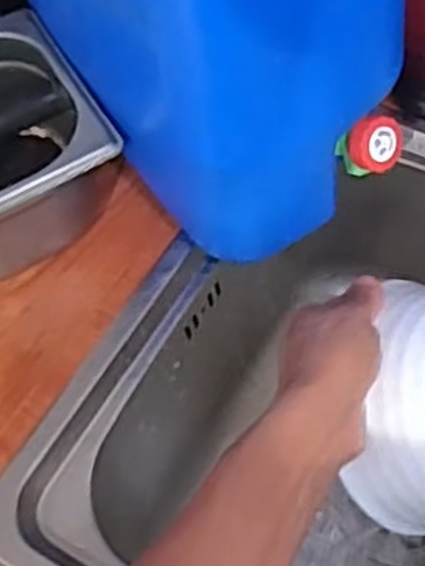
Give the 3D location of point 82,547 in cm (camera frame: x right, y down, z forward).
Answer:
(-7.6, 15.5, 56.8)

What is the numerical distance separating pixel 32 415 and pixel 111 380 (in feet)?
0.174

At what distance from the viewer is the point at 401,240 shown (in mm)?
789

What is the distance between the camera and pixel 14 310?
64.4 cm

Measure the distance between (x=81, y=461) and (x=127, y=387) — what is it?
5.5cm

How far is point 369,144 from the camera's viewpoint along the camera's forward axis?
61.1cm

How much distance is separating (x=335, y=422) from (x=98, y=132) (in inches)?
9.58

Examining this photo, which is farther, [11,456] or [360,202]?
[360,202]

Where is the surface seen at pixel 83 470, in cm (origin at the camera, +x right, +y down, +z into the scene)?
(-7.8, 11.3, 58.3)

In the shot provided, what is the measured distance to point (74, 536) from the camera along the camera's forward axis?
1.866 feet

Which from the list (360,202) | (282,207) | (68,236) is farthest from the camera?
(360,202)

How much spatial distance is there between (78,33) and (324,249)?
0.964ft

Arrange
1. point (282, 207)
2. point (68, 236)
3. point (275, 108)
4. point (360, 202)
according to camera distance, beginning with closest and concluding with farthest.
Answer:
point (275, 108), point (282, 207), point (68, 236), point (360, 202)

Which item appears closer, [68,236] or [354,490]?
[354,490]

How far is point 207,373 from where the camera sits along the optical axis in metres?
0.704

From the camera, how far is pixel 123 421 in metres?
0.603

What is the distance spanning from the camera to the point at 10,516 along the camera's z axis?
56.5cm

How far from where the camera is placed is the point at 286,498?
0.439m

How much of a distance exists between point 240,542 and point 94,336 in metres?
0.241

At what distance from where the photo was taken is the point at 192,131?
523 millimetres

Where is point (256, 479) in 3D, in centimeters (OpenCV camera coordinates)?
(2.1, 9.0, 43.2)

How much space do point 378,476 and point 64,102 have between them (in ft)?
1.062
